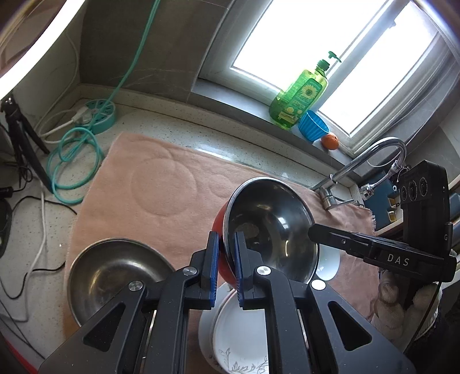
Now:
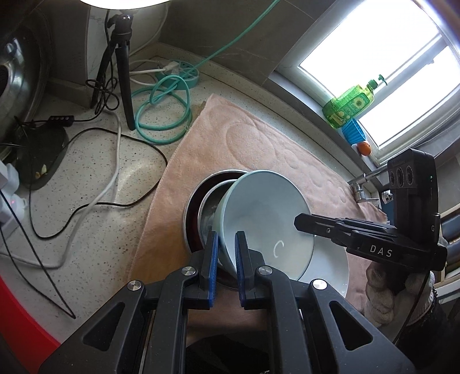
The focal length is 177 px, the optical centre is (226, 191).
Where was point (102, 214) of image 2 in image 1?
[42, 278]
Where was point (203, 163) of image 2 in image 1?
[105, 222]
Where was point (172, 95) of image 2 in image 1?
[88, 142]
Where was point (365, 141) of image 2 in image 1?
[330, 134]
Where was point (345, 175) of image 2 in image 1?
[310, 179]
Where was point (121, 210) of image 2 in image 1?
[54, 274]
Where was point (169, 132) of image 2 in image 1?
[83, 188]
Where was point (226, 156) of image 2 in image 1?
[130, 207]
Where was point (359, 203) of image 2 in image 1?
[331, 209]
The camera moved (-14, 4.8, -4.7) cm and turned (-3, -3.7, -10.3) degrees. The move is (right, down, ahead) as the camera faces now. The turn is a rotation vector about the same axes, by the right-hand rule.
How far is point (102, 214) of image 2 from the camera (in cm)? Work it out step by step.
Same point in image 1: (42, 278)
Lens distortion: too large to triangulate
Depth by eye ≈ 21.6 cm
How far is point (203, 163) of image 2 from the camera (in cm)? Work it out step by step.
Same point in image 1: (105, 222)
Lens distortion: too large to triangulate
Depth by eye ≈ 28.5 cm
